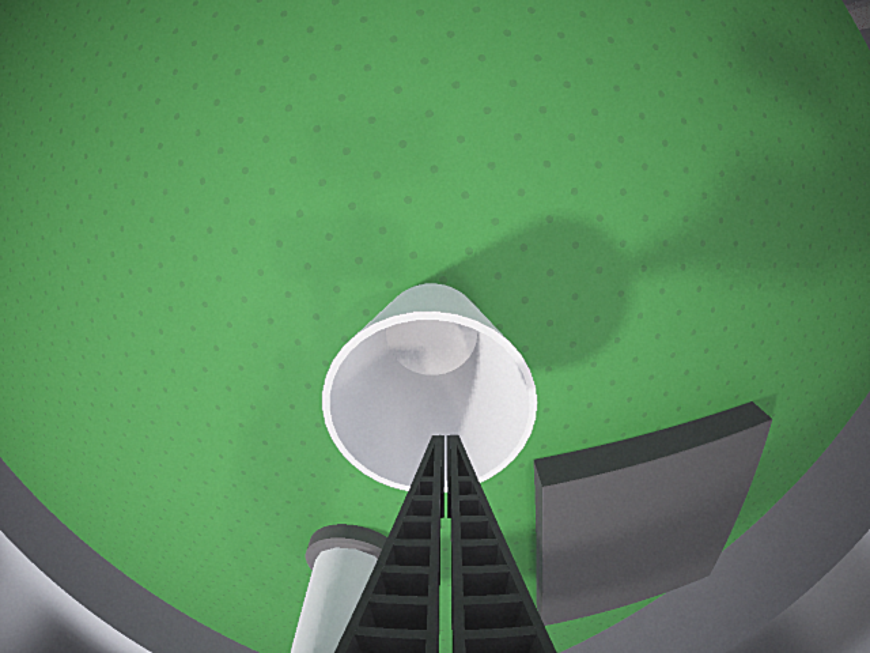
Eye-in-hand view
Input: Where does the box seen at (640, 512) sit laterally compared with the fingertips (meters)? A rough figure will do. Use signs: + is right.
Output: +0.17
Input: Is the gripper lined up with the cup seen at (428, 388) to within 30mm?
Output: No.
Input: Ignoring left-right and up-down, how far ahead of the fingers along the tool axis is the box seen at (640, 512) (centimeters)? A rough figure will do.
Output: 10
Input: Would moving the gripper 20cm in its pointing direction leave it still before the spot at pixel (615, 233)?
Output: No.
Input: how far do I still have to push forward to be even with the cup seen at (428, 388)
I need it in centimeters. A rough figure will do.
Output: 11
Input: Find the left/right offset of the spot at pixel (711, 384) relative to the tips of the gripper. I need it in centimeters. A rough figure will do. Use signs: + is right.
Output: +22
